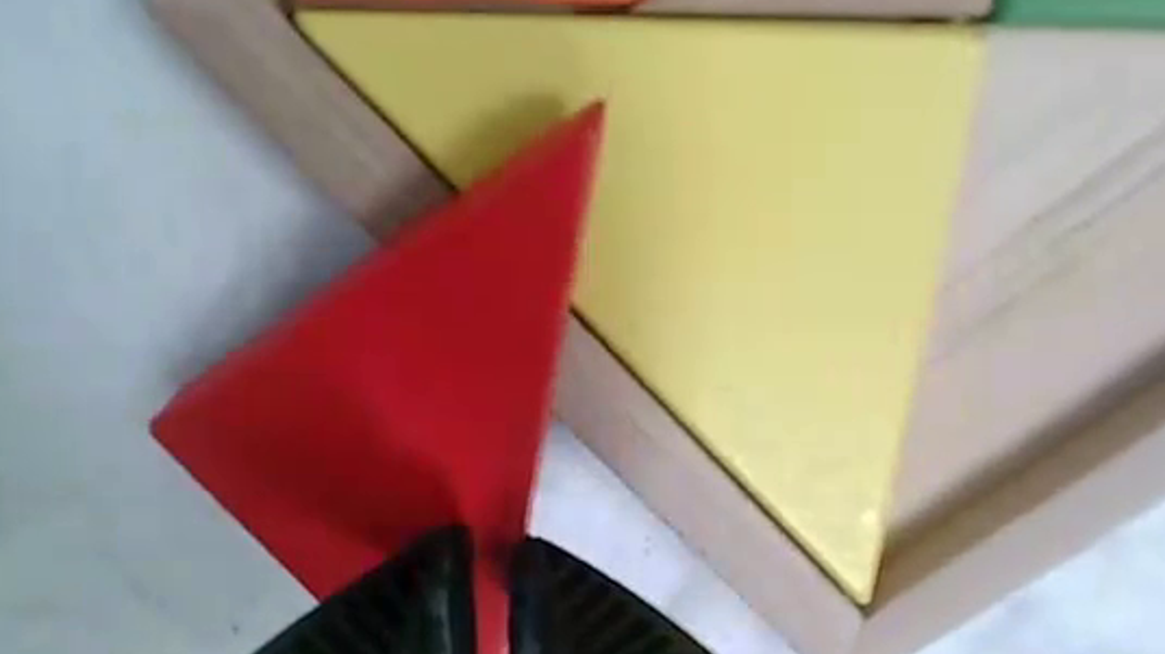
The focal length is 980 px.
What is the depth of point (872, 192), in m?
0.112
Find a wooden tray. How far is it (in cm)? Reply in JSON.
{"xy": [1057, 400], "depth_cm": 12.4}
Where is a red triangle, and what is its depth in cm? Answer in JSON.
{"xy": [381, 420], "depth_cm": 12.7}
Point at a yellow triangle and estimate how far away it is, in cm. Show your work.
Position in the image: (781, 159)
Edge pixels: (581, 309), (873, 26)
Span in the image = √((873 − 581)² + (309 − 26)²) = 407 px
Actual span ≈ 4.4 cm
Depth = focal length × actual span / span in the image = 980 × 4.4 / 407 = 10.6 cm
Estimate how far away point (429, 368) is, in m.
0.122
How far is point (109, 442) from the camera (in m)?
0.134
